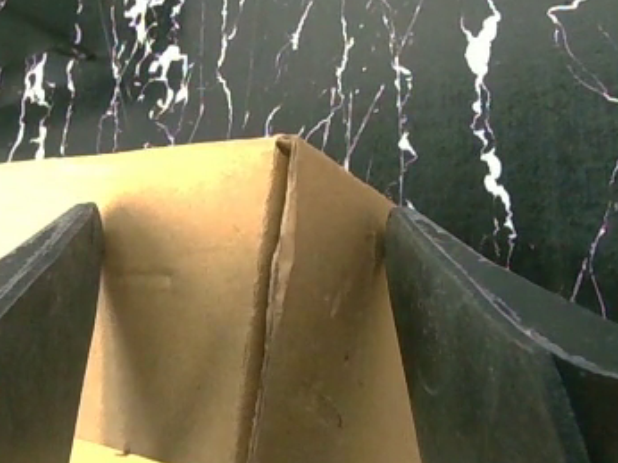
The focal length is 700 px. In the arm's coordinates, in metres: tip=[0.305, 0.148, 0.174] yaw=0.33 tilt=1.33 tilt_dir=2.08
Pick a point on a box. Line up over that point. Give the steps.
Box: pixel (247, 370)
Going straight down, the gripper lands at: (243, 224)
Error right in the image ≈ 0.013 m
Error up in the image ≈ -0.031 m
Image right, in the arm's axes = (cos(yaw), sin(yaw)) = (cos(0.33), sin(0.33)) = (0.946, 0.324)
Image up, in the arm's axes = (-sin(yaw), cos(yaw)) = (-0.324, 0.946)
Move = error right * image right + error up * image up = 0.013 * (0.946, 0.324) + (-0.031) * (-0.324, 0.946) = (0.022, -0.025) m
Goal = tip + move = (0.305, 0.148) + (0.022, -0.025) = (0.327, 0.123) m
Distance to move = sqrt(0.022^2 + (-0.025)^2) = 0.033 m
Already lined up (within 0.02 m)? 0.033 >= 0.02, so no
